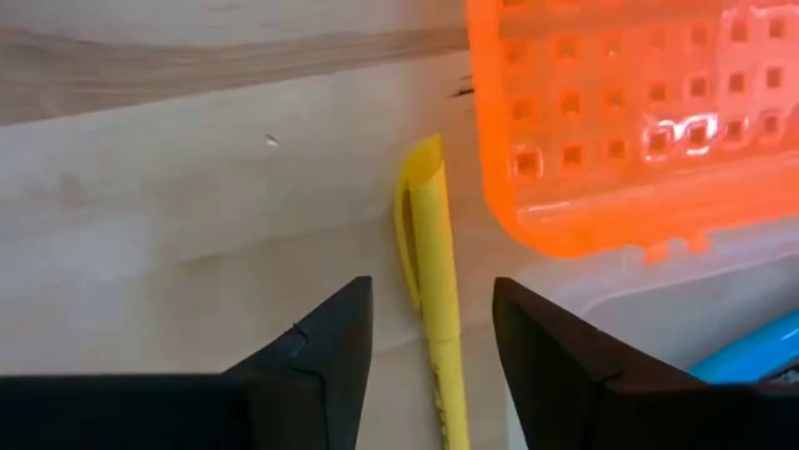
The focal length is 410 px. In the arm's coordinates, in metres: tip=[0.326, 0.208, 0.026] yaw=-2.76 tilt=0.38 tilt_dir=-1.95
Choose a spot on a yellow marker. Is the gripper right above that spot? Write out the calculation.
Yellow marker: at (422, 180)
Where the gripper would land: (419, 285)
Error right in the picture ≈ -0.001 m
Error up in the picture ≈ 0.033 m
Picture right, in the arm's axes = (cos(yaw), sin(yaw)) = (cos(-2.76), sin(-2.76)) = (-0.928, -0.372)
Picture up, in the arm's axes = (-sin(yaw), cos(yaw)) = (0.372, -0.928)
Move = error right × picture right + error up × picture up = -0.001 × (-0.928, -0.372) + 0.033 × (0.372, -0.928) = (0.013, -0.030) m
Goal = tip + move = (0.326, 0.208) + (0.013, -0.030) = (0.339, 0.178) m
Distance to move = √(0.013² + (-0.030)²) = 0.033 m
Lined up (within 0.02 m)? 0.033 ≥ 0.02, so no
